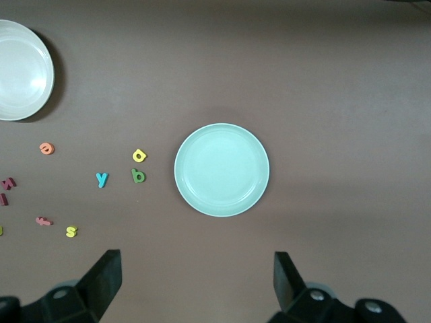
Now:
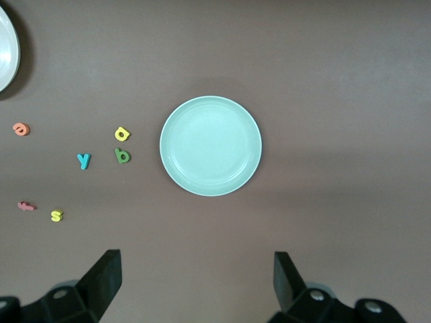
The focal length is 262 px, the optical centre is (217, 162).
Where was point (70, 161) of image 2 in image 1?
[89, 180]
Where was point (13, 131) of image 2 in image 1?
[39, 150]
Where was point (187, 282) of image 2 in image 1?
[193, 303]
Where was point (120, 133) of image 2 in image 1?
[137, 155]
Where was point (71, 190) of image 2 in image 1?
[88, 207]
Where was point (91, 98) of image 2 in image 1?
[114, 122]
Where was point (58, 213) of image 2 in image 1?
[73, 229]
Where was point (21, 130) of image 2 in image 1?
[47, 150]
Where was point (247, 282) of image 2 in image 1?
[253, 304]
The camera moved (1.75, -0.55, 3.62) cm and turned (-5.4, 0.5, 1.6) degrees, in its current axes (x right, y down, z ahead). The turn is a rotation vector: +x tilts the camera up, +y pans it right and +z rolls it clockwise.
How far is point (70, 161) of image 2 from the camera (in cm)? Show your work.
Same point in image 1: (89, 180)
Lens distortion: small
Corrected for the turn = (89, 180) rotated by (5.4, -0.5, -1.6) degrees = (87, 159)
Shift in x = 87 - 70 = 17 px
Pixels from centre = 87 - 217 = -130 px
Depth = (focal length * move right - pixels from centre * move ahead) / shift = (262 * 1.75 - (-130) * 3.62) / 17 = (458.5 - (-470.6)) / 17 = 929.1 / 17 = 54.7 cm
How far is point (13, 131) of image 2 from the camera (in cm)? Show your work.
Same point in image 1: (39, 150)
Lens distortion: small
Corrected for the turn = (39, 150) rotated by (5.4, -0.5, -1.6) degrees = (34, 130)
Shift in x = 34 - 13 = 21 px
Pixels from centre = 34 - 217 = -183 px
Depth = (focal length * move right - pixels from centre * move ahead) / shift = (262 * 1.75 - (-183) * 3.62) / 21 = (458.5 - (-662.46)) / 21 = 1120.96 / 21 = 53.4 cm
